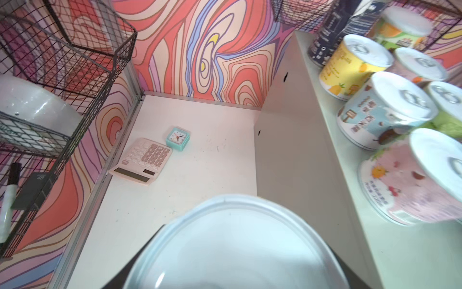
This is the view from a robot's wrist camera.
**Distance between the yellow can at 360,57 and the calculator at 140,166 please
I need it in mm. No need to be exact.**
554 millimeters.

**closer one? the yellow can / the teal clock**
The yellow can.

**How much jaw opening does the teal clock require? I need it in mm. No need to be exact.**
69 millimeters.

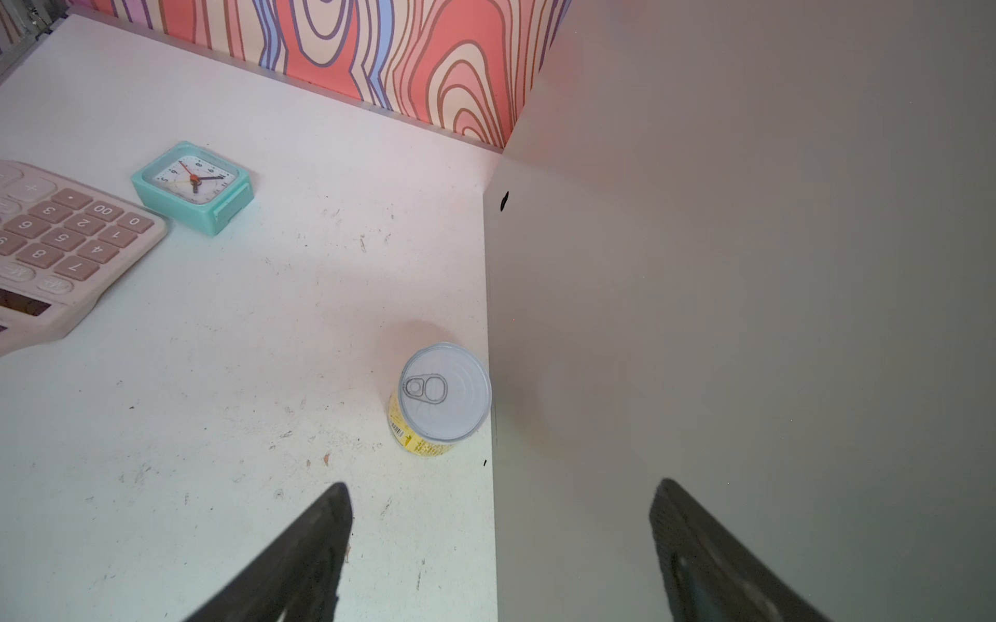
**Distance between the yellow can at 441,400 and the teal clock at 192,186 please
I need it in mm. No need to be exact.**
277 millimeters.

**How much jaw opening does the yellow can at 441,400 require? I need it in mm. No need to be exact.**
71 millimeters.

